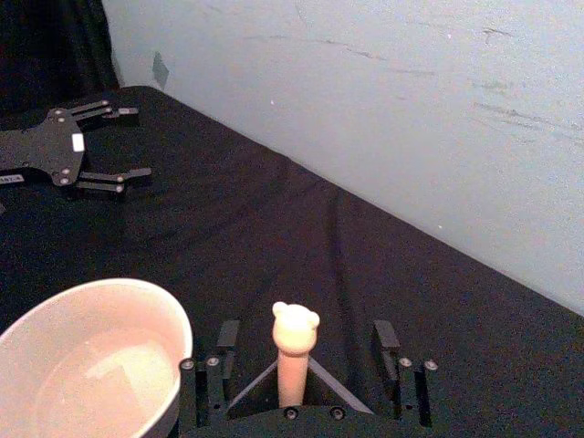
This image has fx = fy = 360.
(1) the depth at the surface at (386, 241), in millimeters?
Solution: Looks like 416mm.
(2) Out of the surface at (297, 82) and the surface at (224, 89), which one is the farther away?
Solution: That's the surface at (224, 89).
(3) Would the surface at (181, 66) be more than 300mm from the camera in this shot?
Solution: Yes.
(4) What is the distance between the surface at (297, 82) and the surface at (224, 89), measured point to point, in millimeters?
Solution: That's roughly 175mm.
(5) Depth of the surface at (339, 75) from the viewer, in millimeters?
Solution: That's 426mm.
